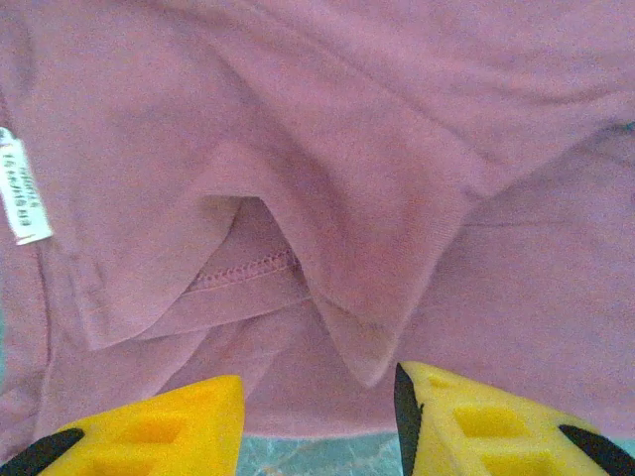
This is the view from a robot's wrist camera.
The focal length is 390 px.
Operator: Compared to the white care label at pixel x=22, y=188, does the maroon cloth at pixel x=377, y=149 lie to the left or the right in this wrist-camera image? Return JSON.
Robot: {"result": "right"}
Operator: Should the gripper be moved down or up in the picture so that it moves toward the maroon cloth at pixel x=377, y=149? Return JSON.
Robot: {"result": "up"}
